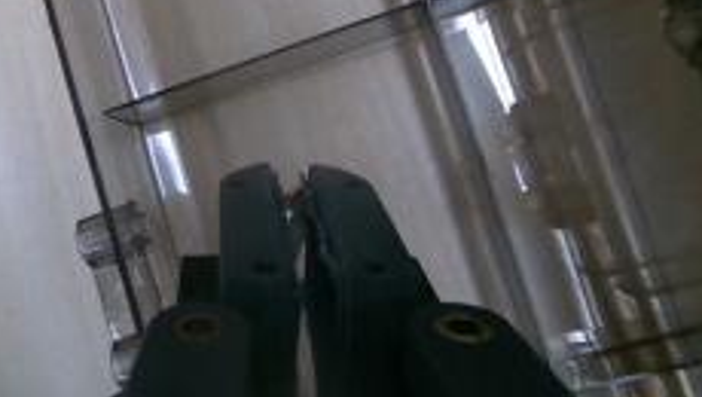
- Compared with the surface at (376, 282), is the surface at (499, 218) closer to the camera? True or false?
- False.
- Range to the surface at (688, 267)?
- 0.138 metres.
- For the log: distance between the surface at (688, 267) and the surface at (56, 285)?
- 0.128 metres.
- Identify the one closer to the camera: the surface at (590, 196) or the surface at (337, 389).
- The surface at (337, 389).
